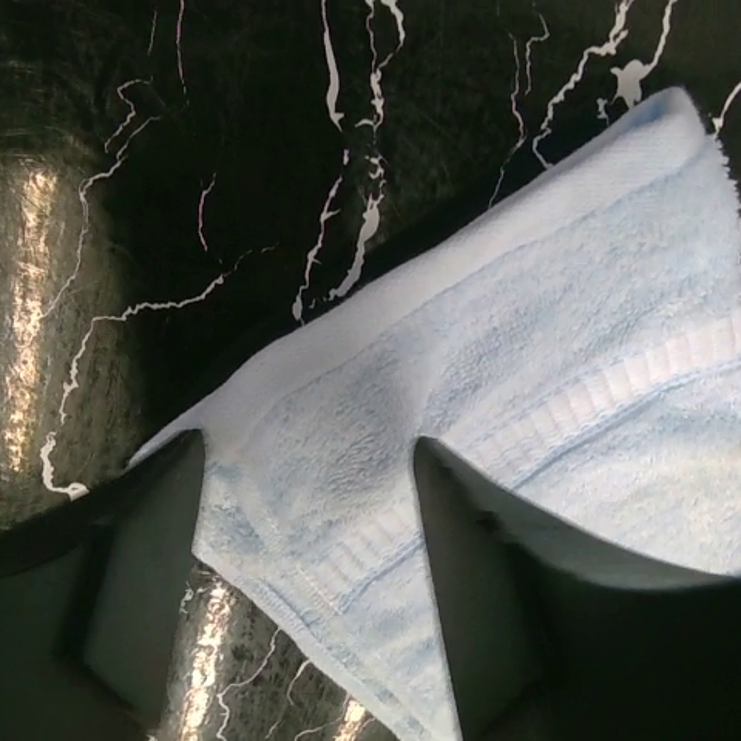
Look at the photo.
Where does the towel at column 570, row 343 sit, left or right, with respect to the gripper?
right

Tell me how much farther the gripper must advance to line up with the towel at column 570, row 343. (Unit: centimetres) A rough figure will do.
3

